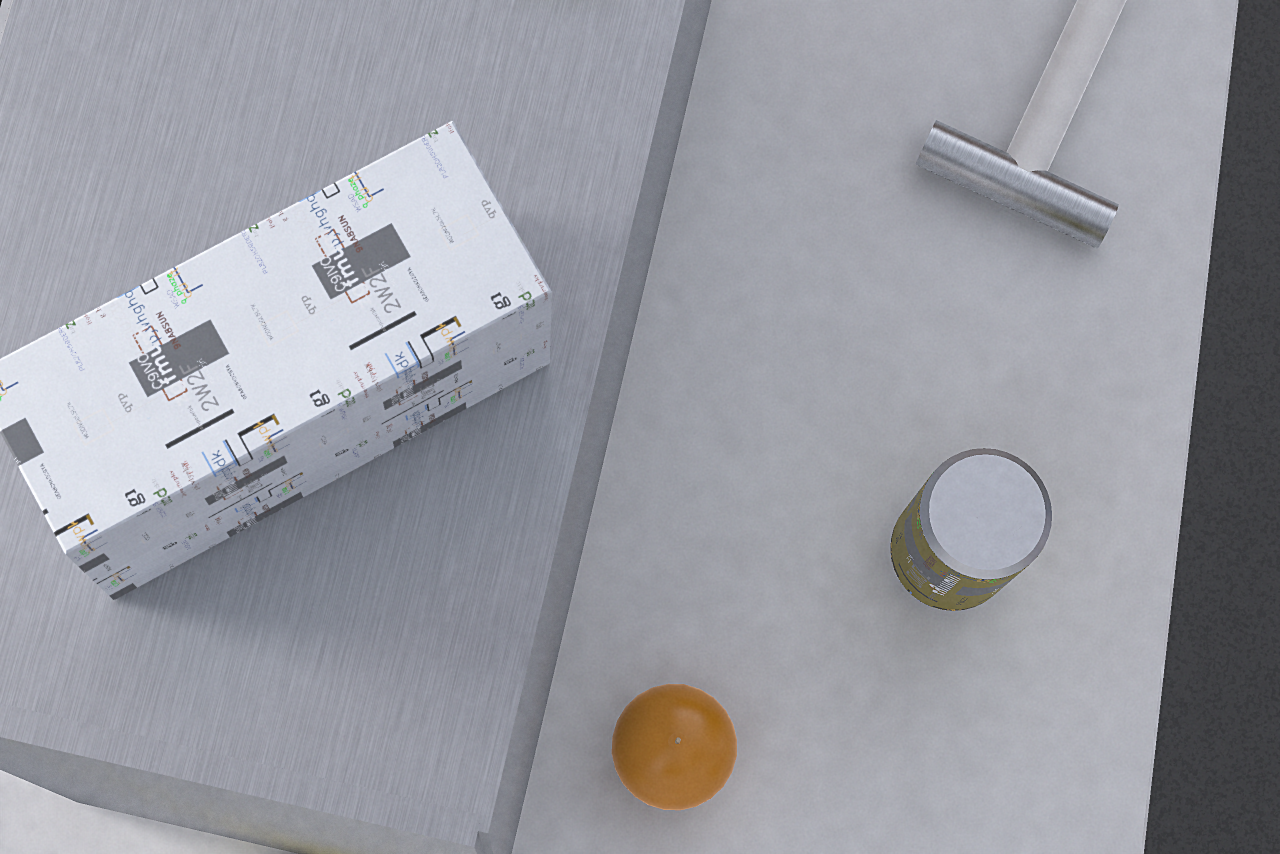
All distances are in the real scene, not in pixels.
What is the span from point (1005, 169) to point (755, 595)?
269mm

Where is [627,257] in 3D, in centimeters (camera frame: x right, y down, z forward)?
(-0.5, -6.2, 100.8)

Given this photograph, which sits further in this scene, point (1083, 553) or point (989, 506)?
point (1083, 553)

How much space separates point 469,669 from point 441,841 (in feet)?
0.197

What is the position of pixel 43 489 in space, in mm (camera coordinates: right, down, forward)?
(-183, 19, 840)

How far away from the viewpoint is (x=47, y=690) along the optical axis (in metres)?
0.928

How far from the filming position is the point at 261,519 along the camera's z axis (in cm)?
94.1

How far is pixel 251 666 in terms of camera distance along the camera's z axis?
3.059 feet

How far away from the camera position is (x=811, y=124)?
1519 mm

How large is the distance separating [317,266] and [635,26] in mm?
186

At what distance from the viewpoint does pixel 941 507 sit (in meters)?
1.353

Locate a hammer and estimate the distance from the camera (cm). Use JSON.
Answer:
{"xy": [1038, 138], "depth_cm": 149.6}

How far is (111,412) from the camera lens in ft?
2.774

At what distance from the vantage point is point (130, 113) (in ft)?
3.183

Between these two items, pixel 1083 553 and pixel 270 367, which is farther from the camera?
pixel 1083 553

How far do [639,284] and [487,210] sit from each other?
48.3cm

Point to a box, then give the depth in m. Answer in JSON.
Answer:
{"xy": [274, 362], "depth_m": 0.851}

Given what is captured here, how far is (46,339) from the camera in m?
0.849

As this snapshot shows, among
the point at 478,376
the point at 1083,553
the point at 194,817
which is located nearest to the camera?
the point at 478,376
